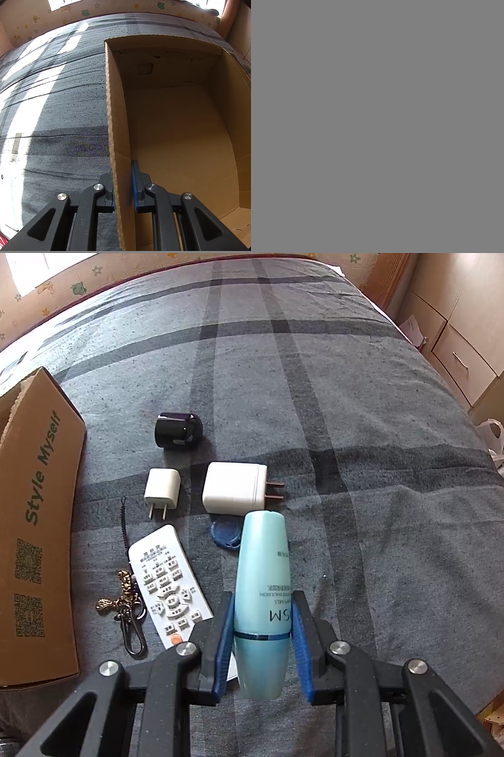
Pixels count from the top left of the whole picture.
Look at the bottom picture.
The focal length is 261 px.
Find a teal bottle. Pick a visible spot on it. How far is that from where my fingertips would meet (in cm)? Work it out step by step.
Where the fingertips would meet: pixel (264, 604), depth ≈ 12.9 cm
Teal bottle: pixel (264, 598), depth ≈ 10.5 cm
Ahead = object depth - fingertip depth = 10.5 - 12.9 = -2.4 cm
Right of the fingertips ≈ -0.1 cm
Down from the fingertips ≈ -1.0 cm
Total distance = √(ahead² + right² + down²) = √((-2.4)² + (-0.1)² + (-1.0)²) = 2.6 cm
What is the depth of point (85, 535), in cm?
21.3
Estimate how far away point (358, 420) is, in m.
0.248
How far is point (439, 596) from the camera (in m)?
0.184
